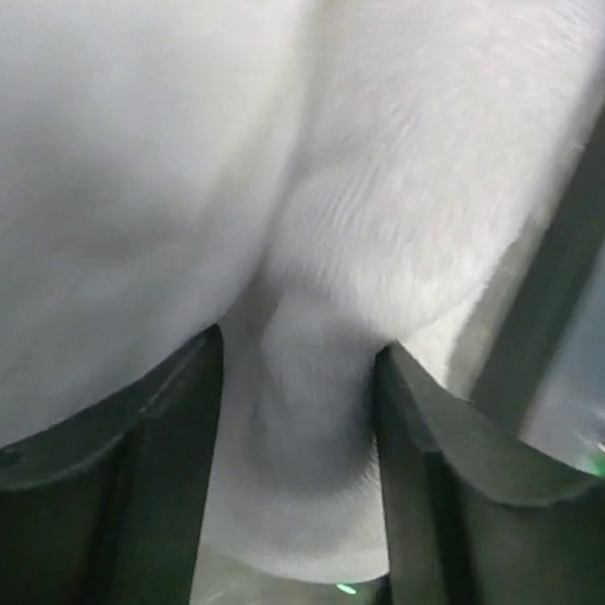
Distance of the cloth at column 120, row 115 from the gripper fingertips? Round it. Answer in a sentence.

It's 7 cm.

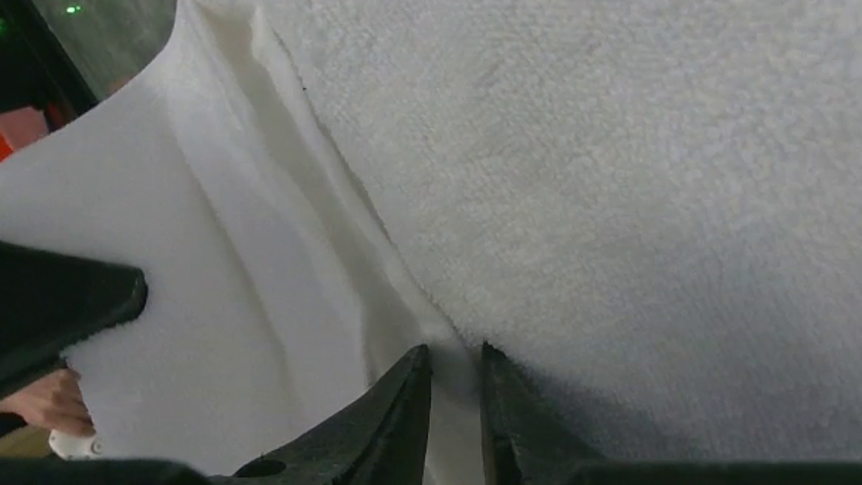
Distance of the cloth at column 203, row 178 from the gripper fingertips? Round it. Answer in a sentence.

It's 9 cm.

